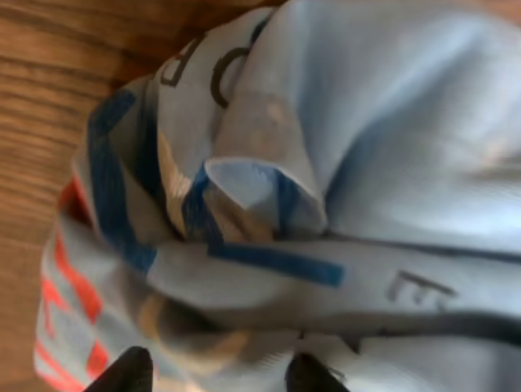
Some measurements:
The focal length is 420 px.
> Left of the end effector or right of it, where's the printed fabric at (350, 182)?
right
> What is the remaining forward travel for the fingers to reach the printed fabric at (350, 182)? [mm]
20 mm
